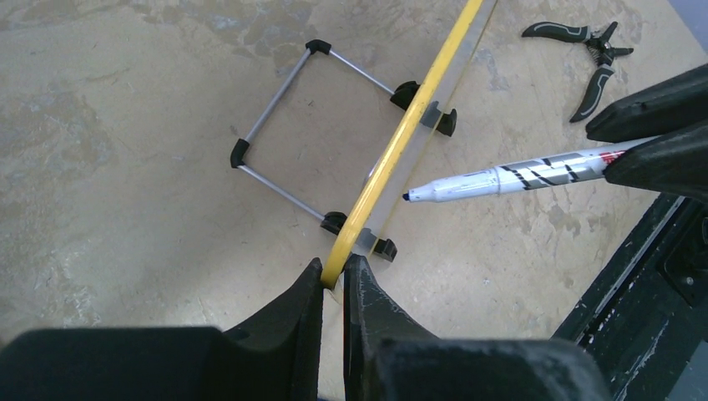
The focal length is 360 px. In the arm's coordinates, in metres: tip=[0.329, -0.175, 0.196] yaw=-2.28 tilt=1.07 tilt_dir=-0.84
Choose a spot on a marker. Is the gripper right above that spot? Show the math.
Marker: at (579, 166)
Spot straight below the gripper: (300, 272)
Error right in the picture ≈ 0.062 m
Error up in the picture ≈ 0.028 m
Picture right, in the arm's axes = (cos(yaw), sin(yaw)) = (cos(-2.28), sin(-2.28)) = (-0.651, -0.759)
Picture up, in the arm's axes = (-sin(yaw), cos(yaw)) = (0.759, -0.651)
Move = error right × picture right + error up × picture up = 0.062 × (-0.651, -0.759) + 0.028 × (0.759, -0.651) = (-0.019, -0.065) m
Target = tip + move = (0.329, -0.175) + (-0.019, -0.065) = (0.310, -0.240) m
Distance to move = √((-0.019)² + (-0.065)²) = 0.068 m
Lined up (within 0.02 m)? 0.068 ≥ 0.02, so no
